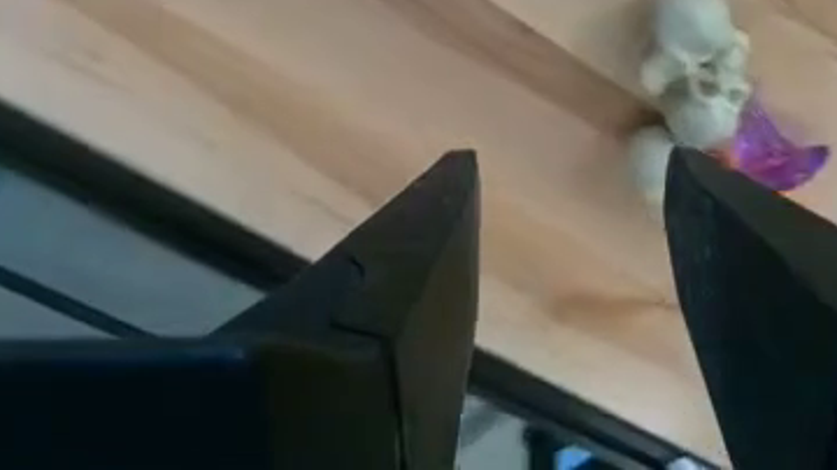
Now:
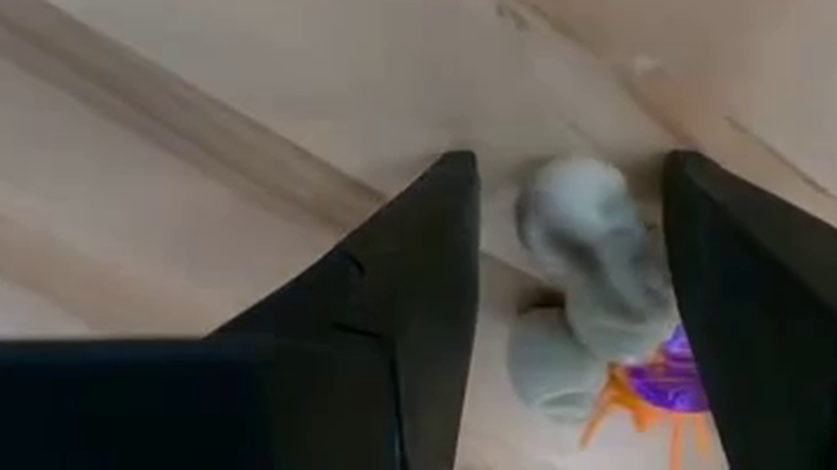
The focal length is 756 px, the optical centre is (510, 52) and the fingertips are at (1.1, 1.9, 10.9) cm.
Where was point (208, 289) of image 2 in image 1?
[415, 131]
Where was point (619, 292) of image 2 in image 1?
[707, 93]
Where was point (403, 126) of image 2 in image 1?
out of view
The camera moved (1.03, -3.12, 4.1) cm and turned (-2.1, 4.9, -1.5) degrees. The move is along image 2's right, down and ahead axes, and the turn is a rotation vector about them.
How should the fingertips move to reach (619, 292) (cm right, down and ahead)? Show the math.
In image 1: (707, 93)
Lens distortion: small
Without the rotation = (707, 93) rotated by (2.1, -4.9, 1.5) degrees = (638, 69)
Disparity in y = 69 - 292 = -223 px
Pixels from centre = 69 - 52 = 17 px
Depth = (focal length * move down - pixels from centre * move ahead) / disparity = (756 * (-3.12) - 17 * 4.1) / (-223) = (-2358.72 - 69.7) / (-223) = -2428.42 / (-223) = 10.9 cm
Right of the camera = (x - centre x) * depth / focal length = (619 - 510) * 10.9 / 756 = 1.6 cm
Down from the camera = (y - centre y) * depth / focal length = (292 - 52) * 10.9 / 756 = 3.5 cm
Offset = (right, down, depth) - fingertips = (1.6, 3.5, 10.9) - (1.1, 1.9, 10.9) = (0.5, 1.6, 0.0) cm
Between the fingers? maybe
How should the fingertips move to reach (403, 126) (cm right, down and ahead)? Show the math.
In image 1: out of view, so can't triangulate
Depth ~ 10.3 cm
Right of the camera = (x - centre x) * depth / focal length = (403 - 510) * 10.3 / 756 = -1.5 cm
Down from the camera = (y - centre y) * depth / focal length = (126 - 52) * 10.3 / 756 = 1.0 cm
Offset = (right, down, depth) - fingertips = (-1.5, 1.0, 10.3) - (1.1, 1.9, 10.9) = (-2.6, -0.9, -0.6) cm
Between the fingers? maybe
